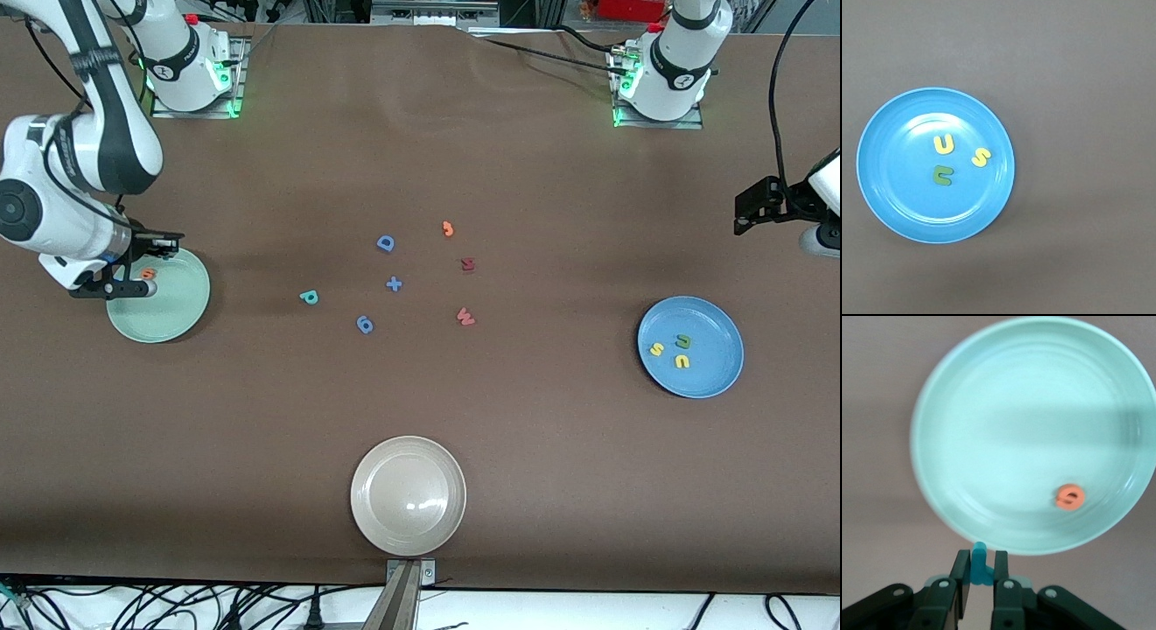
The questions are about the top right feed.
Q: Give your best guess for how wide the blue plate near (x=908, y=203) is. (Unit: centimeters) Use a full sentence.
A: The blue plate near (x=908, y=203) is roughly 20.0 cm across.
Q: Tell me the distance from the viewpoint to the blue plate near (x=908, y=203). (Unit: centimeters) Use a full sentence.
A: The distance between the lens and the blue plate near (x=908, y=203) is 52.9 cm.
